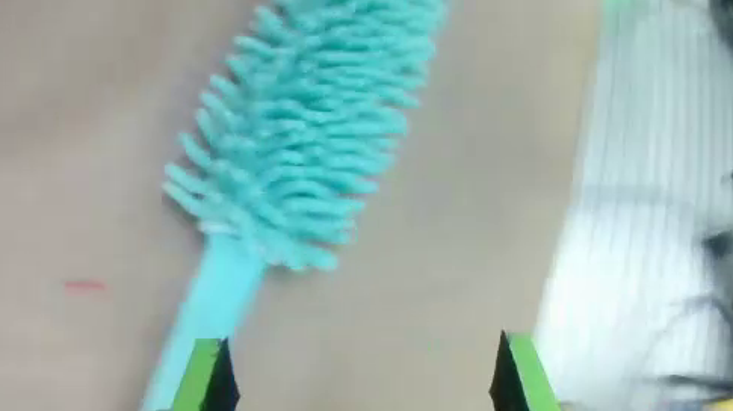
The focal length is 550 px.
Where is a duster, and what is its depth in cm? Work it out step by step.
Pixel: (318, 83)
Opposite edges: (199, 99), (371, 192)
Apparent size = √((371 − 199)² + (192 − 99)²) = 196 px
Physical size ≈ 12.0 cm
Depth = focal length × physical size / apparent size = 550 × 12.0 / 196 = 33.7 cm
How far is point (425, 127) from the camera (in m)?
0.368
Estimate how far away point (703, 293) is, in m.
0.634
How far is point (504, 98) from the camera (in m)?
0.393
